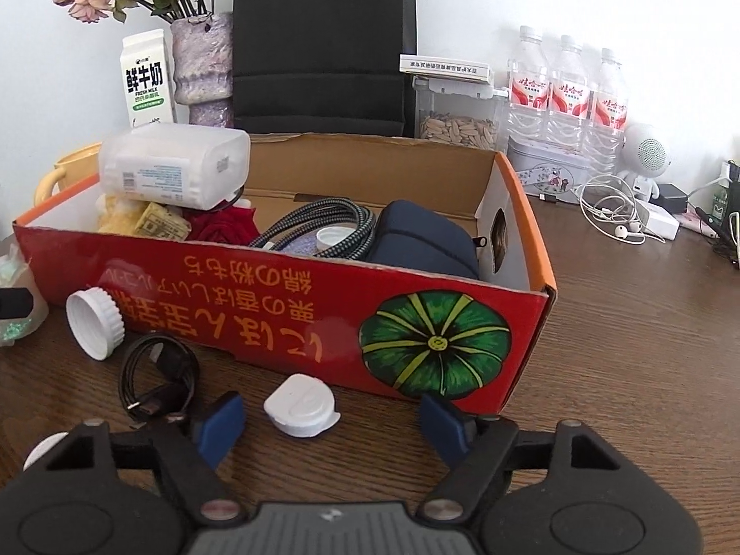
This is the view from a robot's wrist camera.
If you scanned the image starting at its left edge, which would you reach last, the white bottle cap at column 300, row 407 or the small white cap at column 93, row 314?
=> the white bottle cap
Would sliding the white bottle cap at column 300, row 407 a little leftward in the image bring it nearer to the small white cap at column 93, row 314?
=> yes
